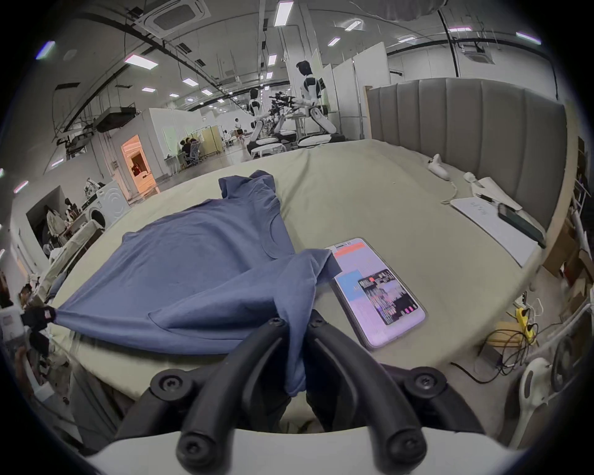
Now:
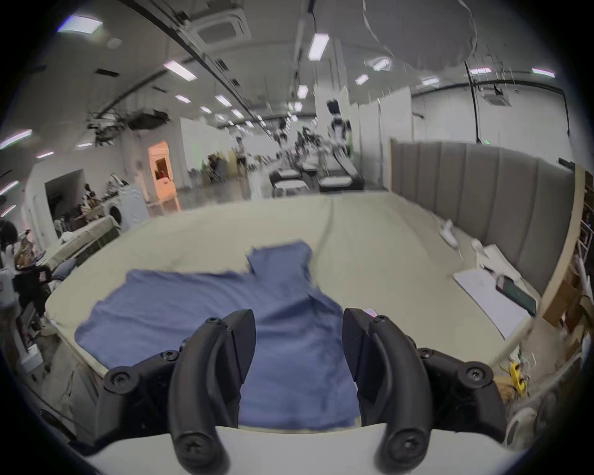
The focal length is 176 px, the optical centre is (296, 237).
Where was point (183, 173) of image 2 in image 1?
[160, 163]
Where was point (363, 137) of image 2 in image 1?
[340, 95]
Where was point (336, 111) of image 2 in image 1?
[308, 72]
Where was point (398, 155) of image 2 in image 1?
[375, 101]
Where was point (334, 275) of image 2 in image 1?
[312, 211]
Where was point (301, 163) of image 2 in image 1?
[278, 130]
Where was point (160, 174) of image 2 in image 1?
[137, 170]
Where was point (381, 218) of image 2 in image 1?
[362, 159]
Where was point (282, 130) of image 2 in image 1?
[254, 99]
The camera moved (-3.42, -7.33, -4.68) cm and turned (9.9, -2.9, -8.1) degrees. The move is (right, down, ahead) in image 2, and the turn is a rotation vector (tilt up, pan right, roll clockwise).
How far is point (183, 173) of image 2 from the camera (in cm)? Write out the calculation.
Match in image 1: (160, 163)
Lens distortion: too large to triangulate
Depth ≈ 610.3 cm
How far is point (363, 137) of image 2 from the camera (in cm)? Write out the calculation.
Match in image 1: (340, 95)
Lens distortion: too large to triangulate
Depth ≈ 350.2 cm
